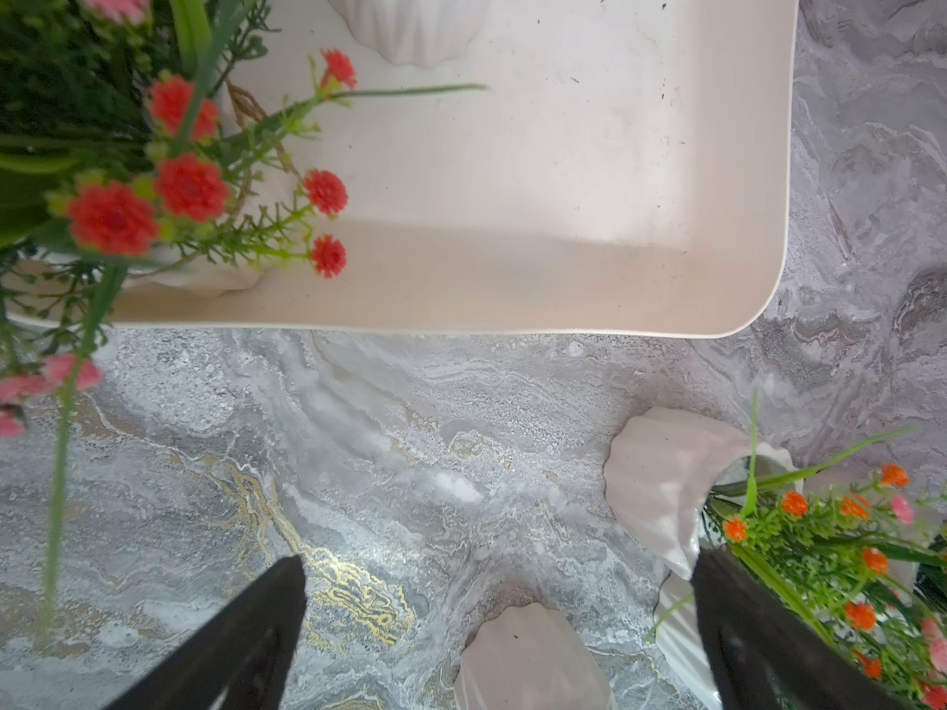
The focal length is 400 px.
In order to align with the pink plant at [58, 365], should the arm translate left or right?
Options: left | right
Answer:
left
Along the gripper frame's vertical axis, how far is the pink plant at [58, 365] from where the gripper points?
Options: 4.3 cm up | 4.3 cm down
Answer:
4.3 cm up
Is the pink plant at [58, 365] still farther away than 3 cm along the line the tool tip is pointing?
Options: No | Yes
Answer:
No
